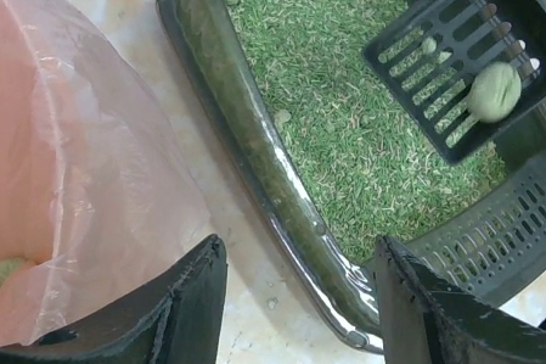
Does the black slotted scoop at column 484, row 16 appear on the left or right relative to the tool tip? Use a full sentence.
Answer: For alignment with the black slotted scoop at column 484, row 16, the direction of travel is right.
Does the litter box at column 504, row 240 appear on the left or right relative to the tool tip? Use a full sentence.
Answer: For alignment with the litter box at column 504, row 240, the direction of travel is right.
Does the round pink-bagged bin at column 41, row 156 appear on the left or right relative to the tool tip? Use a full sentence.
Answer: For alignment with the round pink-bagged bin at column 41, row 156, the direction of travel is left.
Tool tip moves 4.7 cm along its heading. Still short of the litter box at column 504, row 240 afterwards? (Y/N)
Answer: Y
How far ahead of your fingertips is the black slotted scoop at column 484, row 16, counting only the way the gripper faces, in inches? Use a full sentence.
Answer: The forward distance from the fingertips along the gripper's axis to the black slotted scoop at column 484, row 16 is 8.1 in.
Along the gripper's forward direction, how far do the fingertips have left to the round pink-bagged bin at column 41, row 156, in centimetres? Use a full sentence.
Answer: Measured along the approach axis, the fingertips are short of the round pink-bagged bin at column 41, row 156 by 1.1 cm.
